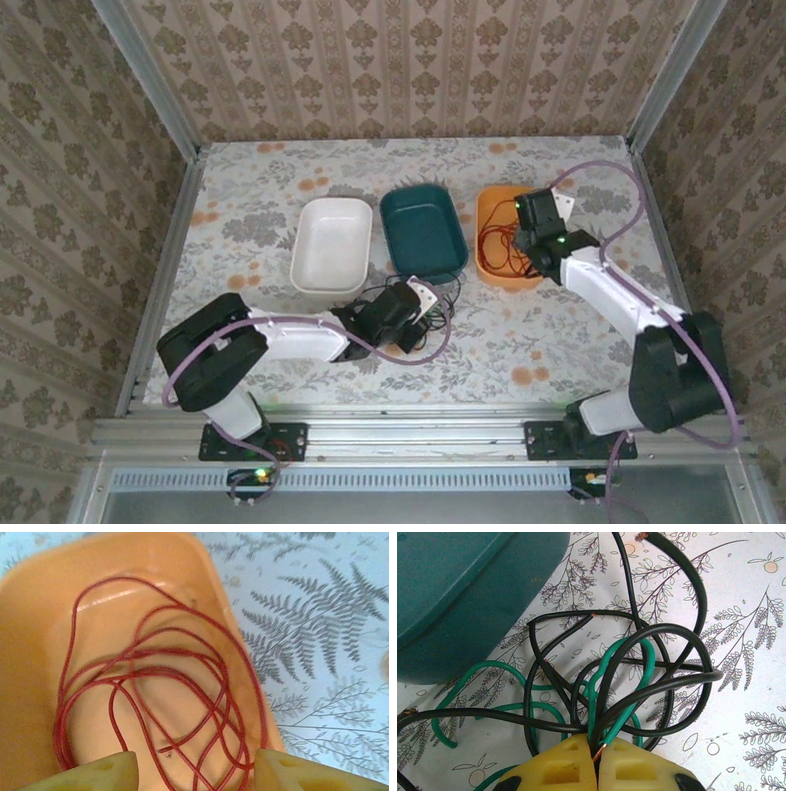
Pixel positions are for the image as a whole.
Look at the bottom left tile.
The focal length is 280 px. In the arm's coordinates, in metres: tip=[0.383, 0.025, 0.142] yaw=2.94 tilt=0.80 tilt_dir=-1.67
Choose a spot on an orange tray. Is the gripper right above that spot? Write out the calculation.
Orange tray: at (4, 702)
Going straight down, the gripper lands at: (212, 763)
Offset right in the image ≈ -0.132 m
Offset up in the image ≈ 0.039 m
Image right, in the arm's axes = (cos(yaw), sin(yaw)) = (cos(2.94), sin(2.94)) = (-0.980, 0.200)
Image up, in the arm's axes = (-sin(yaw), cos(yaw)) = (-0.200, -0.980)
Move = offset right × image right + offset up × image up = -0.132 × (-0.980, 0.200) + 0.039 × (-0.200, -0.980) = (0.122, -0.065) m
Target = tip + move = (0.383, 0.025) + (0.122, -0.065) = (0.505, -0.040) m
Distance to move = √(0.122² + (-0.065)²) = 0.138 m
Lined up (within 0.02 m)? 0.138 ≥ 0.02, so no
